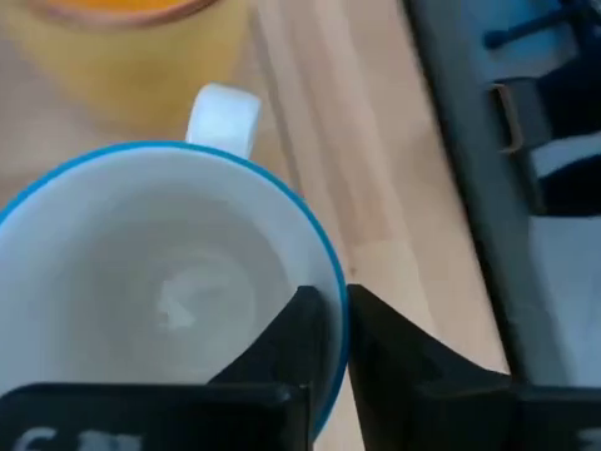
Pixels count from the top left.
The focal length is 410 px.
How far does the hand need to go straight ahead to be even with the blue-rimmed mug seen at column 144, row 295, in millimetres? I'd say 20 millimetres.
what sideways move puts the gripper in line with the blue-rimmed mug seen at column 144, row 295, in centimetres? Estimate: 5.8 centimetres to the left.
